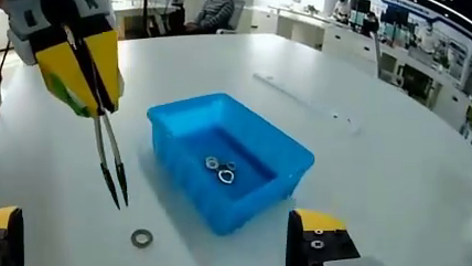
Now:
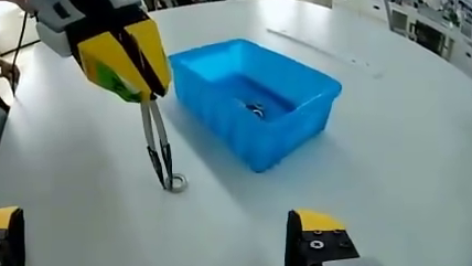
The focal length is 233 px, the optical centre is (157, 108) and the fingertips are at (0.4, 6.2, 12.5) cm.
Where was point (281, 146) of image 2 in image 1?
[245, 215]
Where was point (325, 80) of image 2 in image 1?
[300, 150]
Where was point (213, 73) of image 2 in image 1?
[191, 127]
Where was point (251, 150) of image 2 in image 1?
[217, 215]
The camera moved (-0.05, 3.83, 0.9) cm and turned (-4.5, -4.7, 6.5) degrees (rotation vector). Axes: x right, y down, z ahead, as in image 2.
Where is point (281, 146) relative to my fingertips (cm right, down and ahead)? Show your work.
Match in image 1: (245, 215)
Lens distortion: too large to triangulate
Depth ~ 16.6 cm
Right of the camera ~ 9.9 cm
Down from the camera ~ 3.0 cm
From the fingertips = (right, down, depth) - fingertips = (9.9, 3.0, 16.6) - (0.4, 6.2, 12.5) = (9.5, -3.2, 4.1) cm
Between the fingers? no
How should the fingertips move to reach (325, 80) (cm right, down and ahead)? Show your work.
Match in image 1: (300, 150)
Lens distortion: too large to triangulate
Depth ~ 19.0 cm
Right of the camera ~ 17.0 cm
Down from the camera ~ -2.9 cm
From the fingertips = (right, down, depth) - fingertips = (17.0, -2.9, 19.0) - (0.4, 6.2, 12.5) = (16.6, -9.1, 6.5) cm
Between the fingers? no
